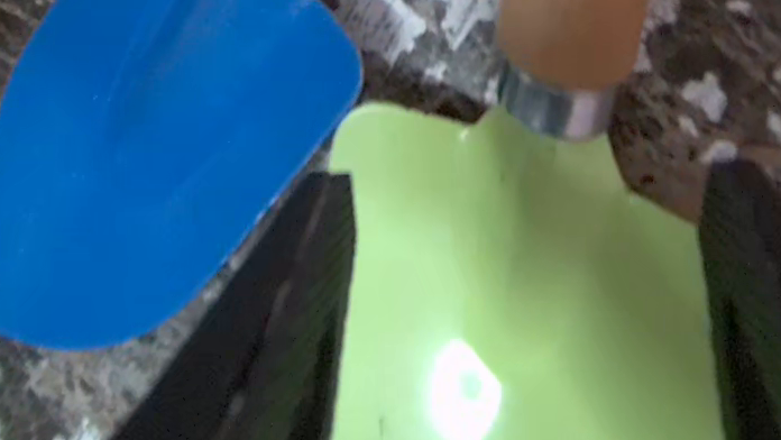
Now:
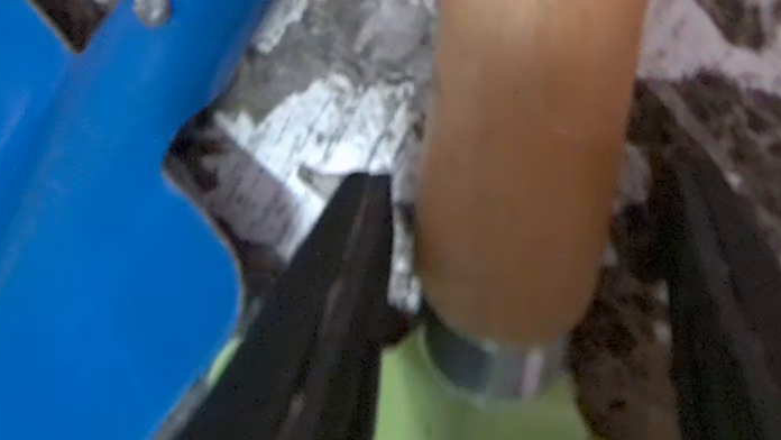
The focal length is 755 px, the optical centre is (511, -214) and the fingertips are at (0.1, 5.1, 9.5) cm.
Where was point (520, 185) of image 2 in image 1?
out of view
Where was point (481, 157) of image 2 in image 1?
out of view
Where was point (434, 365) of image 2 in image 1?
[510, 117]
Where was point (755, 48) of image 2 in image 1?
out of view
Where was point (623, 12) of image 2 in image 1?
out of view
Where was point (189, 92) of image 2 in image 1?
out of view
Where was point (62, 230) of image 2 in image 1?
[223, 28]
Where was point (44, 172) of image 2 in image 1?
out of view
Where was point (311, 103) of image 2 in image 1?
out of view
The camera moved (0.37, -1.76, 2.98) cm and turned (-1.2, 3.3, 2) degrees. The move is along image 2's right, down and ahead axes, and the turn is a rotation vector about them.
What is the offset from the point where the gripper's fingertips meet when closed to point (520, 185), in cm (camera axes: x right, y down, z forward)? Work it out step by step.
In image 1: out of view, so can't triangulate
Depth ≈ 7.7 cm
Right of the camera ≈ 0.1 cm
Down from the camera ≈ 3.8 cm
From the fingertips = (right, down, depth) − fingertips = (0.1, 3.8, 7.7) − (0.1, 5.1, 9.5) = (0.0, -1.3, -1.8) cm
If I closed now, would that point be between the fingertips? no
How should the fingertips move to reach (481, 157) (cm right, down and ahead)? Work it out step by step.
In image 1: out of view, so can't triangulate
Depth ≈ 7.8 cm
Right of the camera ≈ -0.3 cm
Down from the camera ≈ 3.6 cm
From the fingertips = (right, down, depth) − fingertips = (-0.3, 3.6, 7.8) − (0.1, 5.1, 9.5) = (-0.4, -1.5, -1.7) cm
If I closed now, would that point be between the fingertips? no
